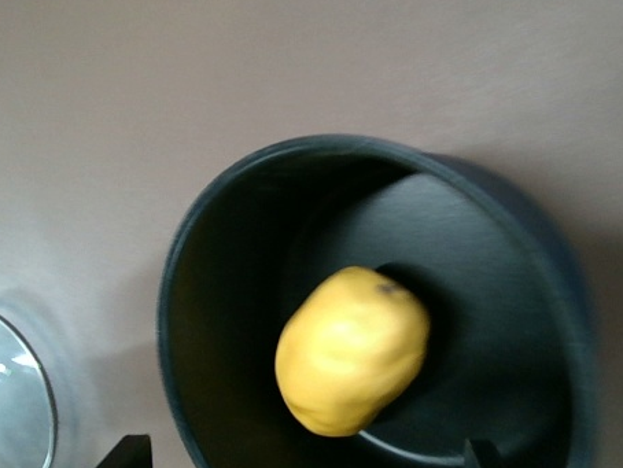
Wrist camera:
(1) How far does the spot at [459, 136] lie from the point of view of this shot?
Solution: 23.7 cm
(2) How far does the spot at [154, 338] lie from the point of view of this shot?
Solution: 35.7 cm
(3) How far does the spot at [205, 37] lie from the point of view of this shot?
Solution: 30.9 cm
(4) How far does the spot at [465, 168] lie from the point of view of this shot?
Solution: 23.0 cm
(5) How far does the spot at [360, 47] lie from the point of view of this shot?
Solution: 25.9 cm
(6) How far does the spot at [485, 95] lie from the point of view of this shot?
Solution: 23.0 cm
